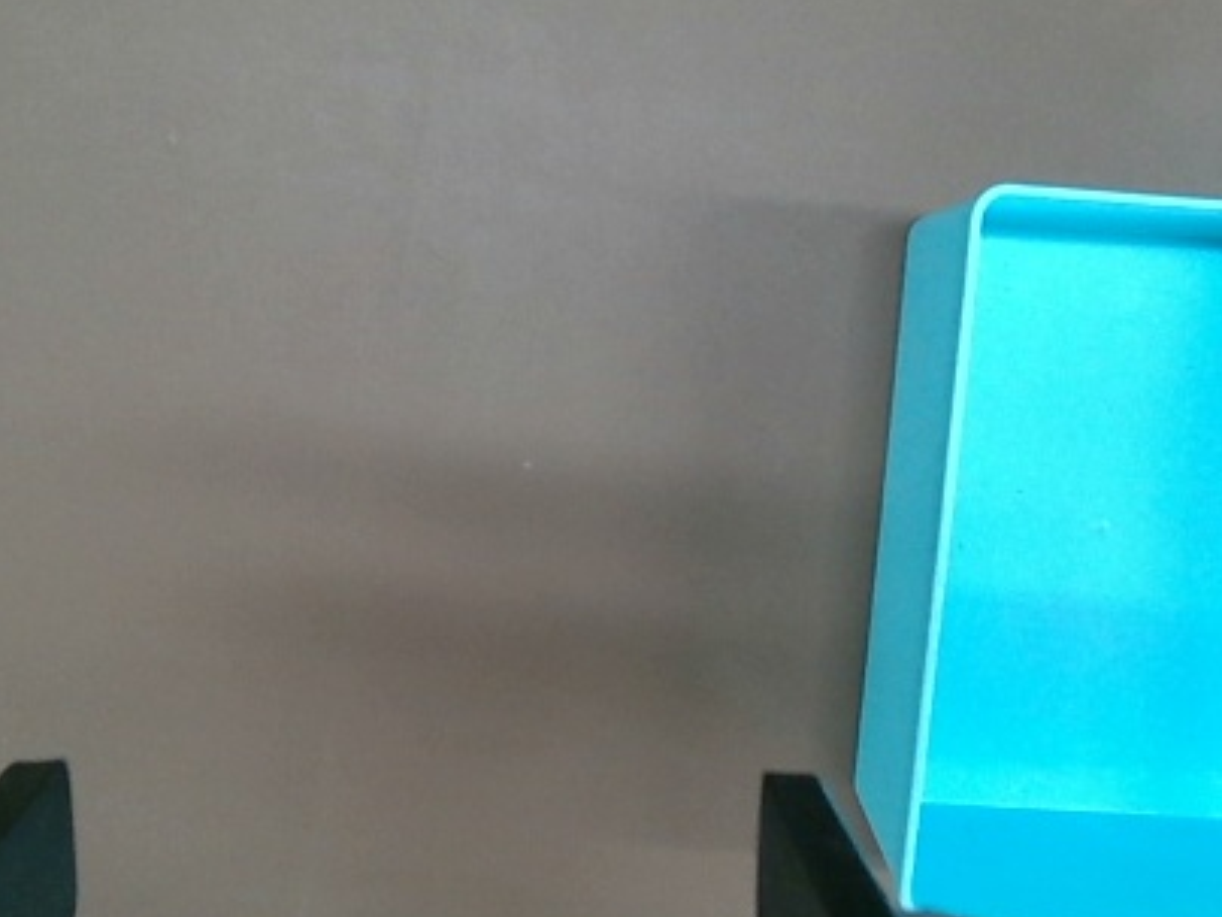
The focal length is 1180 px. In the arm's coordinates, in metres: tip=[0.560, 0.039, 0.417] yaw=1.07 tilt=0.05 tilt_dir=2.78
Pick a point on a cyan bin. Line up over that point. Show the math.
Cyan bin: pixel (911, 552)
Going straight down, the gripper lands at: (479, 435)
Gap right in the picture ≈ 0.196 m
Gap up in the picture ≈ -0.049 m
Picture right, in the arm's axes = (cos(yaw), sin(yaw)) = (cos(1.07), sin(1.07)) = (0.480, 0.877)
Picture up, in the arm's axes = (-sin(yaw), cos(yaw)) = (-0.877, 0.480)
Move = gap right · picture right + gap up · picture up = 0.196 · (0.480, 0.877) + (-0.049) · (-0.877, 0.480) = (0.137, 0.148) m
New position = tip + move = (0.560, 0.039) + (0.137, 0.148) = (0.697, 0.187) m
Length of the move = √(0.137² + 0.148²) = 0.202 m
Lined up before the move (within 0.02 m)? 0.202 ≥ 0.02, so no
